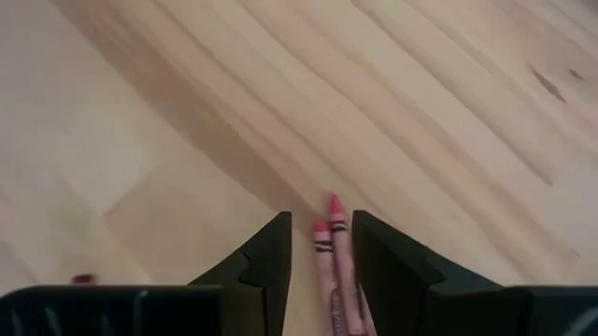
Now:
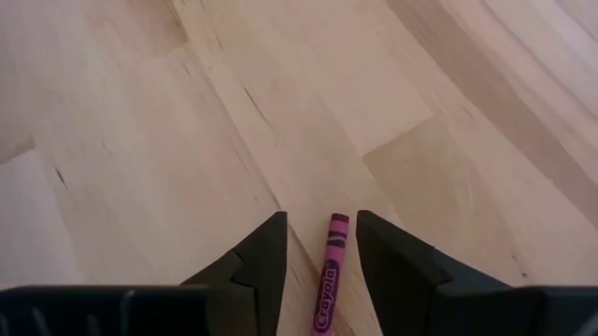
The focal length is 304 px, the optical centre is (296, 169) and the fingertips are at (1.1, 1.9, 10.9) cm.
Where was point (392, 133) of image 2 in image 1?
[124, 188]
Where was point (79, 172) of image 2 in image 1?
out of view
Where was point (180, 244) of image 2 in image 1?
out of view
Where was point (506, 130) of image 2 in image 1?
[223, 165]
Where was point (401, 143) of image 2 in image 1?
[133, 197]
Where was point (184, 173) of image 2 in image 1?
out of view
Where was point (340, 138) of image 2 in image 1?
[82, 207]
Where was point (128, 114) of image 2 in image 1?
out of view
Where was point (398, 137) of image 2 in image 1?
[129, 192]
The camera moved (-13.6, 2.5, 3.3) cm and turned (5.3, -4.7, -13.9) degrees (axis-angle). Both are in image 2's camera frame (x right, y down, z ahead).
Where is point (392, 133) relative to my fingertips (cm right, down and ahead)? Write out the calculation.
Same point in image 1: (124, 188)
Lens distortion: small
Corrected for the turn = (124, 188) rotated by (-5.3, 4.7, 13.9) degrees = (152, 177)
Shift in x = 152 − 392 = -240 px
Pixels from centre = 152 − 296 = -144 px
Depth = (focal length × move right − pixels from centre × move ahead) ÷ shift = (304 × (-13.6) − (-144) × 3.3) ÷ (-240) = (-4134.4 − (-475.2)) ÷ (-240) = -3659.2 ÷ (-240) = 15.2 cm
Right of the camera = (x − centre x) × depth ÷ focal length = (392 − 296) × 15.2 ÷ 304 = 4.8 cm
Down from the camera = (y − centre y) × depth ÷ focal length = (133 − 169) × 15.2 ÷ 304 = -1.8 cm
From the fingertips = (right, down, depth) − fingertips = (4.8, -1.8, 15.2) − (1.1, 1.9, 10.9) = (3.7, -3.7, 4.3) cm
Between the fingers? no
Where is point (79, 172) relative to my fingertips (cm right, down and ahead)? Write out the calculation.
Same point in image 1: out of view, so can't triangulate
Depth ≈ 14.6 cm
Right of the camera ≈ -10.6 cm
Down from the camera ≈ 0.1 cm
From the fingertips = (right, down, depth) − fingertips = (-10.6, 0.1, 14.6) − (1.1, 1.9, 10.9) = (-11.7, -1.8, 3.7) cm
Between the fingers? no
